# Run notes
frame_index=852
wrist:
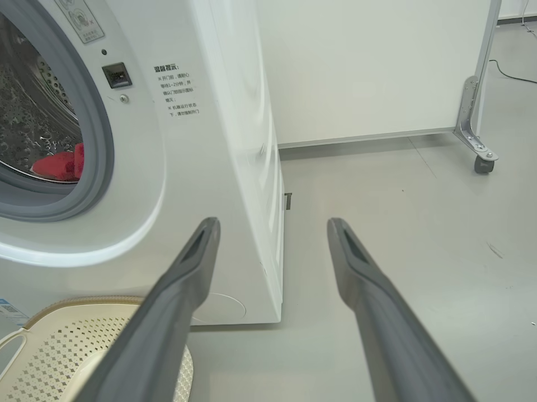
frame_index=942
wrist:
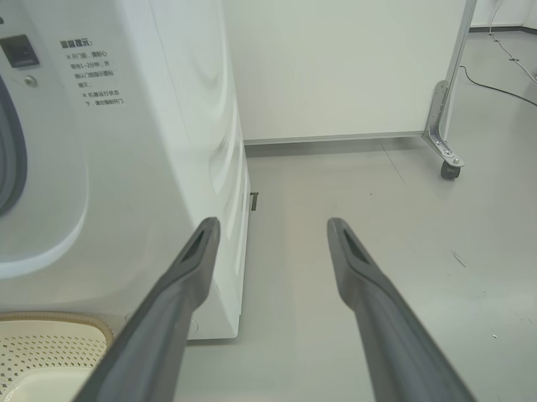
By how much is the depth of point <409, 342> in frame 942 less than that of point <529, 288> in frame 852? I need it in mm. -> 407 mm
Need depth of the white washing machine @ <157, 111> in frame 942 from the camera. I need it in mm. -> About 210 mm
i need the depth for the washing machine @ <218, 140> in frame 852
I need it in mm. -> About 268 mm
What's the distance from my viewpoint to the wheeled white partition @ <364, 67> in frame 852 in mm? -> About 763 mm
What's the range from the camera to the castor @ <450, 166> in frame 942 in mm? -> About 733 mm
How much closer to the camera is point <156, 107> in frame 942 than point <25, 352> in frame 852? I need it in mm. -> 178 mm
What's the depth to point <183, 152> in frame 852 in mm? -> About 276 mm
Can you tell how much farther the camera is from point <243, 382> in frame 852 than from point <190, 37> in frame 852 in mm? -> About 195 mm
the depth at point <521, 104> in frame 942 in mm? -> About 1132 mm
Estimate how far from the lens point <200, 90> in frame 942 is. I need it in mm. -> About 338 mm
